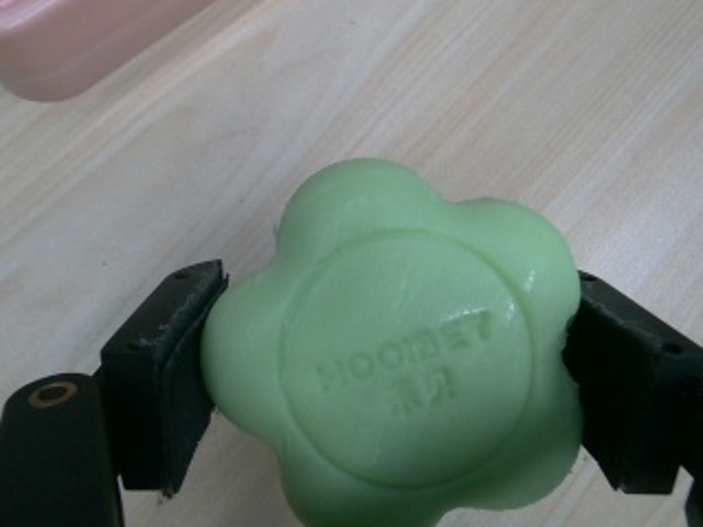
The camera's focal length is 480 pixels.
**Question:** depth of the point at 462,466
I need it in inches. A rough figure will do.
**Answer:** 3 in

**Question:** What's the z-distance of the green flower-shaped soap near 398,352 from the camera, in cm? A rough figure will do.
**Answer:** 7 cm

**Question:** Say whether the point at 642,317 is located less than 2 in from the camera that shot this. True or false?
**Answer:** false

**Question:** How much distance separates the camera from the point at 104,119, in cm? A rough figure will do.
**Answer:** 15 cm

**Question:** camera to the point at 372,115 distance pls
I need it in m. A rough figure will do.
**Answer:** 0.16 m

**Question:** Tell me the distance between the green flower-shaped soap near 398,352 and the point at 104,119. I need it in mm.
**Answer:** 134 mm

